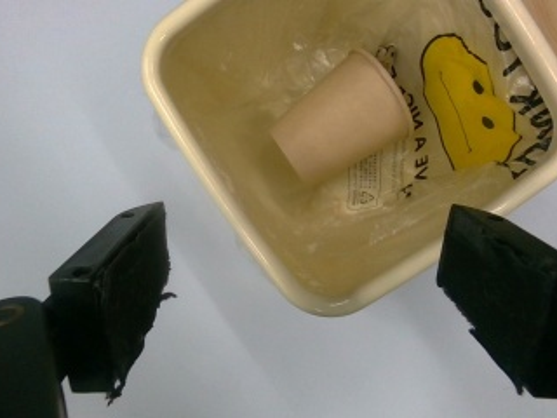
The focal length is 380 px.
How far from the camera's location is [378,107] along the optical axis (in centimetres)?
23.9

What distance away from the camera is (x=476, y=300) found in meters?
0.086

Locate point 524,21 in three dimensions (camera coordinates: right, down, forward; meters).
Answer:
(0.108, -0.082, 0.168)

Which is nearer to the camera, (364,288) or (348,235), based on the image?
(364,288)

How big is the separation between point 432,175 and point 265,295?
159mm

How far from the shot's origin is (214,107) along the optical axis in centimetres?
25.2

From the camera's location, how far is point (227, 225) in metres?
0.310

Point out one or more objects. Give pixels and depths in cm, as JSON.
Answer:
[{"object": "tan paper cup", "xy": [340, 115], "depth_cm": 24.2}]

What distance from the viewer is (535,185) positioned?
6.78 inches

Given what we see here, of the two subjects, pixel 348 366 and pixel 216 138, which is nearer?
pixel 216 138

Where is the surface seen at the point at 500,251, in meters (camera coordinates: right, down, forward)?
(0.045, 0.009, 0.077)

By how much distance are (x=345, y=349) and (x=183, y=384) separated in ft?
0.451

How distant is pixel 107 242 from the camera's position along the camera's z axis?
74 mm

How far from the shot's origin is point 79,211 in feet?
0.996

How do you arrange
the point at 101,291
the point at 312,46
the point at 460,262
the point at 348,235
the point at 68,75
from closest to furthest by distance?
1. the point at 101,291
2. the point at 460,262
3. the point at 348,235
4. the point at 312,46
5. the point at 68,75

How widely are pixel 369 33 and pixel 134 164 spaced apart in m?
0.204

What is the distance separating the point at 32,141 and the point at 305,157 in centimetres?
22.5

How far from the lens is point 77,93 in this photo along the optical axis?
302mm
